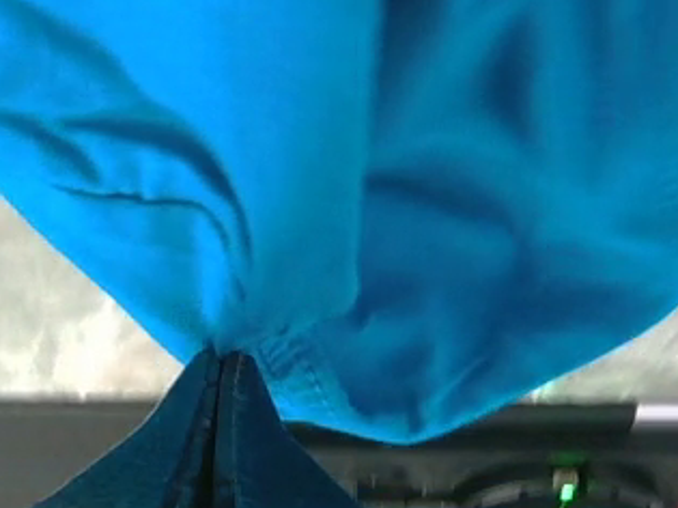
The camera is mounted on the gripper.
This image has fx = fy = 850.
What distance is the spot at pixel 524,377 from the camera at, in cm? I'd say 20.3 centimeters.
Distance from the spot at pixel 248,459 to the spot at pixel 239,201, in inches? My estimate is 2.7 inches.
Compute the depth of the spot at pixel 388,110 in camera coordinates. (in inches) Maybe 6.1 inches.
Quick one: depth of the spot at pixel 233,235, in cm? The spot at pixel 233,235 sits about 15.7 centimeters away.
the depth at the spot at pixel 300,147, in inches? About 5.9 inches from the camera.
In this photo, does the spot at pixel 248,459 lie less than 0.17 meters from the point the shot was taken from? Yes.
